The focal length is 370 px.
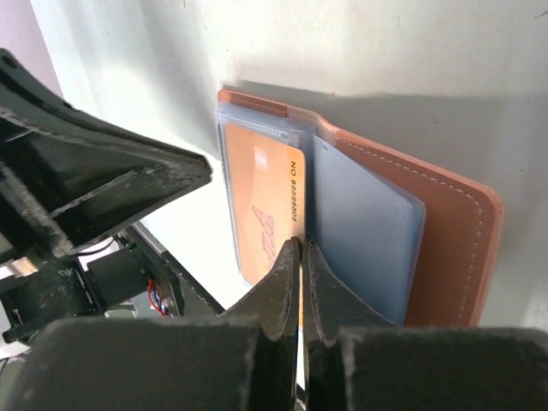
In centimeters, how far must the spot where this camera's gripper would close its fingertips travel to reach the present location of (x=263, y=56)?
8.3

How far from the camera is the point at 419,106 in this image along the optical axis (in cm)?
10.6

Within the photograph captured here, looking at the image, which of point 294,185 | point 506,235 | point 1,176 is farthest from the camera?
point 1,176

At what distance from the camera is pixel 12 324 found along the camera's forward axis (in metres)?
0.390

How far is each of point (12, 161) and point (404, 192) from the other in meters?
0.177

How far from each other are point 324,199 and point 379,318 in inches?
2.29

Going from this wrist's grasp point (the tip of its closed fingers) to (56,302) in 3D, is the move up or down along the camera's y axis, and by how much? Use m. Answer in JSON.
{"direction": "down", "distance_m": 0.086}

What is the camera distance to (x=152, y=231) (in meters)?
0.437

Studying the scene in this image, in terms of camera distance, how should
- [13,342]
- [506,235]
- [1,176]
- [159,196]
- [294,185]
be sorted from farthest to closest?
[13,342]
[159,196]
[1,176]
[294,185]
[506,235]

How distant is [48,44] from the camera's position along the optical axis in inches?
21.60

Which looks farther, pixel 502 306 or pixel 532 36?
pixel 502 306

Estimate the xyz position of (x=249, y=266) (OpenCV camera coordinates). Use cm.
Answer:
(-1.2, 3.1, 19.2)

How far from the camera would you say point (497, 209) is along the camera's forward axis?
0.085 metres

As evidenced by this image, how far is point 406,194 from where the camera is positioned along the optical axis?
98 millimetres

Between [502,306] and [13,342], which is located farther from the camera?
[13,342]

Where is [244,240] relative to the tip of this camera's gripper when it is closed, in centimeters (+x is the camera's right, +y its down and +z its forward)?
(-2.6, 0.0, 3.8)

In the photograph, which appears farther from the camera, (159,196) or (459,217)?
(159,196)

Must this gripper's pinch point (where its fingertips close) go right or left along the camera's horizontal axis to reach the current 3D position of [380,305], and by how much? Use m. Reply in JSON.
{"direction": "right", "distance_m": 0.022}

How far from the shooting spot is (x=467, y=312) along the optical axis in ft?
0.323

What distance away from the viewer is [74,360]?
3.2cm

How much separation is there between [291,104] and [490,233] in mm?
96

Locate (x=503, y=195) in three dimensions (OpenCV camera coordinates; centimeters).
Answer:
(6.2, -0.3, 9.4)

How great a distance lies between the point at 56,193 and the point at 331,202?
148 millimetres

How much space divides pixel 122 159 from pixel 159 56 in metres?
0.090

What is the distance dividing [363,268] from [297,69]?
0.264 feet

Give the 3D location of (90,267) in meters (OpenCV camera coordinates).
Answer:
(-0.216, 0.073, 0.453)

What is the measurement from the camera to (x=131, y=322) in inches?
1.35
